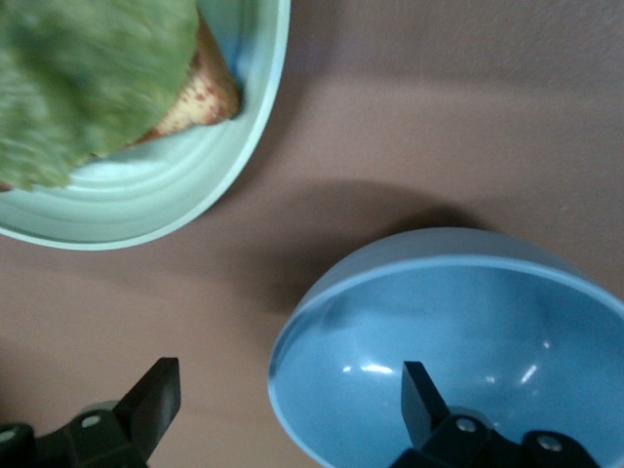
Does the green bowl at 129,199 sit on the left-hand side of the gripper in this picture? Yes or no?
Yes.

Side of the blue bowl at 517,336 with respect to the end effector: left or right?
Right, I think.

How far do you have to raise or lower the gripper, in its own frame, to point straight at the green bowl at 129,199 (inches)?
It's 3.1 inches up in the gripper's frame.

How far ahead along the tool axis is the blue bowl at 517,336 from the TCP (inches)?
0.4 inches.

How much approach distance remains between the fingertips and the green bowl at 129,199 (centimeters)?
0.9 centimeters or so.

